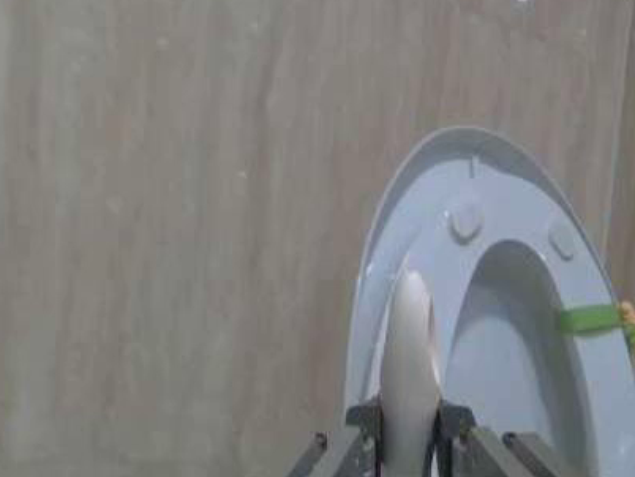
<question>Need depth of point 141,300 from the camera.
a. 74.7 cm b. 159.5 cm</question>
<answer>a. 74.7 cm</answer>
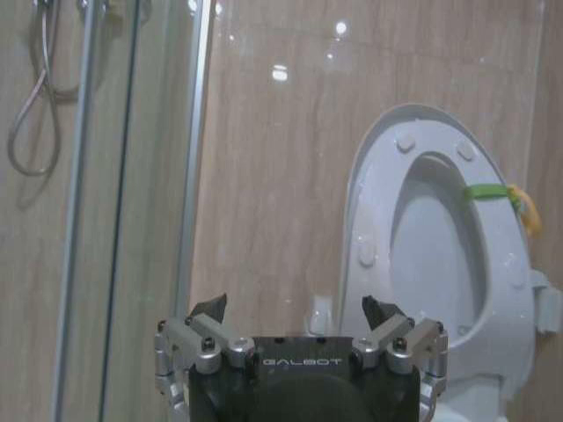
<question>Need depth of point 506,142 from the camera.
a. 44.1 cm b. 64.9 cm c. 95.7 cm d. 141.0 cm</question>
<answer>c. 95.7 cm</answer>
